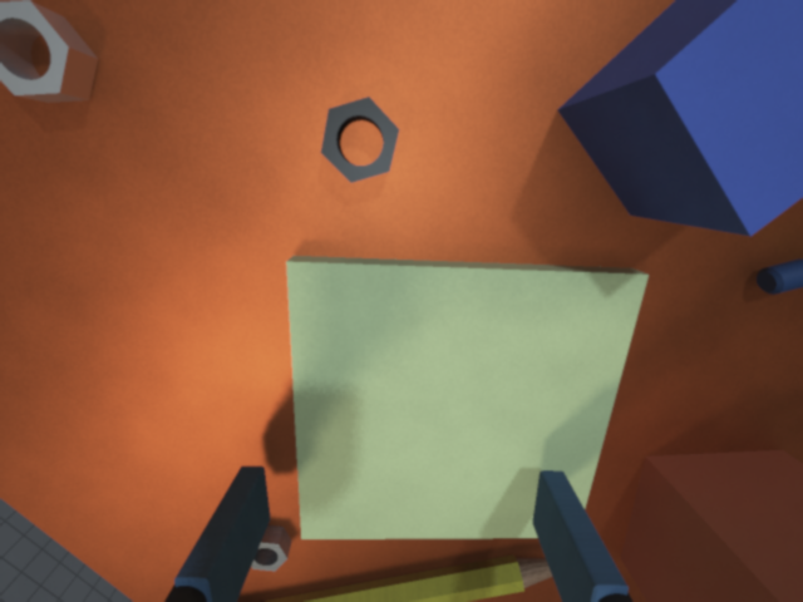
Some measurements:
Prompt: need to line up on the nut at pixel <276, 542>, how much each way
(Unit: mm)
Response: 42 left and 26 down

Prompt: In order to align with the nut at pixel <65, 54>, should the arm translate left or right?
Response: left

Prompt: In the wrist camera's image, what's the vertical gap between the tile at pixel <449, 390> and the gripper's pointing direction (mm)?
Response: 32 up

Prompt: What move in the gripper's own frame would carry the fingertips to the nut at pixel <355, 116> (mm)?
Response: 10 left, 103 up and 1 forward

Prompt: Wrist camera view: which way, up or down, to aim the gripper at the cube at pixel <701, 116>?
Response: up

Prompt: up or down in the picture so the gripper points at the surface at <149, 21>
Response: up

